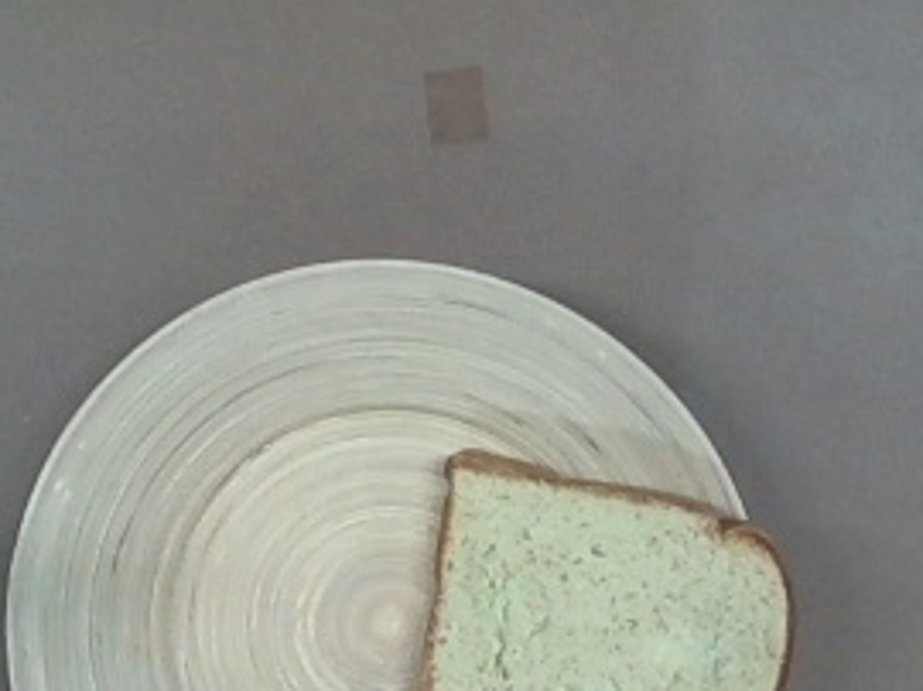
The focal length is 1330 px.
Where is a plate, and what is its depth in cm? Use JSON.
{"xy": [227, 538], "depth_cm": 54.7}
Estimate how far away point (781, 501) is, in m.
0.554
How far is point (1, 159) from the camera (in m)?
0.544
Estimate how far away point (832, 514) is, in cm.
55.4
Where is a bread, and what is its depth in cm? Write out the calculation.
Location: (606, 617)
Endpoints: (434, 588), (786, 659)
Span in the image = sqrt((786 - 434)**2 + (659 - 588)**2) = 359 px
Real span ~ 14.0 cm
Depth = focal length * real span / span in the image = 1330 * 14.0 / 359 = 51.9 cm
